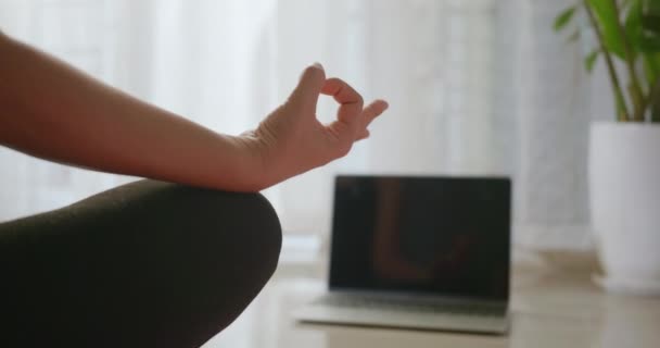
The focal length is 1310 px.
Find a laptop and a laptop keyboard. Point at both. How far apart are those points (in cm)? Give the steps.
Laptop: at (418, 253), depth ~ 226.3 cm
Laptop keyboard: at (410, 306), depth ~ 215.3 cm
Gap across the image ~ 8.2 cm
Depth gap = 226.3 - 215.3 = 11.0 cm
Total distance = sqrt(gap across the image**2 + depth gap**2) = sqrt(8.2**2 + 11.0**2) = 13.7 cm
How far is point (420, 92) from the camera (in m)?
2.705
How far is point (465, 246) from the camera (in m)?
2.243
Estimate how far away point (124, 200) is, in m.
1.403
